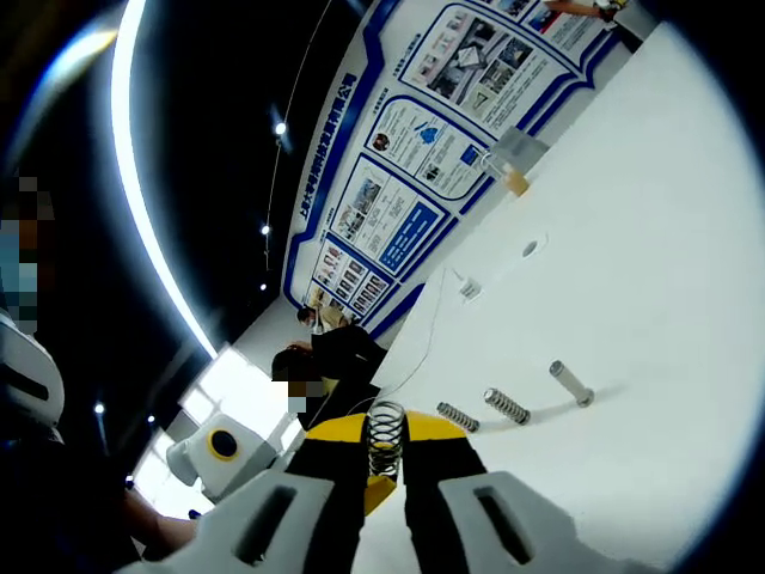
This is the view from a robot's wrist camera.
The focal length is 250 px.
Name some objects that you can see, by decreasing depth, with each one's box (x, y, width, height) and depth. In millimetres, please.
1. blue and white poster: [313, 242, 55, 61]; 3613 mm
2. blue and white poster: [330, 155, 115, 119]; 2645 mm
3. blue and white poster: [366, 97, 120, 104]; 1893 mm

